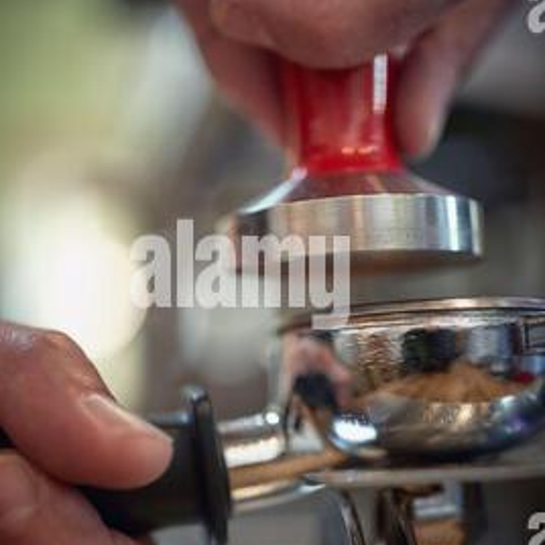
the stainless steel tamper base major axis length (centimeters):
5.6
